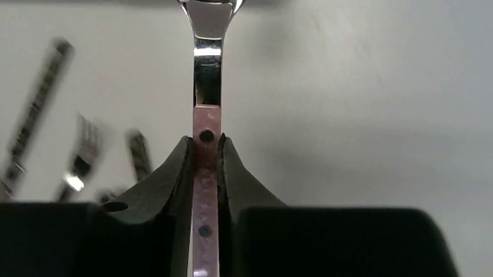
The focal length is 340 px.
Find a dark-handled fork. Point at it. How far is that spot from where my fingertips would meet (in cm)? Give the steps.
Where the fingertips would meet: pixel (207, 145), depth ≈ 14.9 cm
Dark-handled fork: pixel (88, 147), depth ≈ 29.4 cm
Ahead = object depth − fingertip depth = 29.4 − 14.9 = 14.5 cm
Right of the fingertips ≈ -11.0 cm
Down from the fingertips ≈ 1.8 cm
Distance = √(ahead² + right² + down²) = √(14.5² + (-11.0)² + 1.8²) = 18.3 cm
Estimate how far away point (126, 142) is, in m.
0.285
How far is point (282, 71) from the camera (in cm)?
25.0
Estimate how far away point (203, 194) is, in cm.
12.7
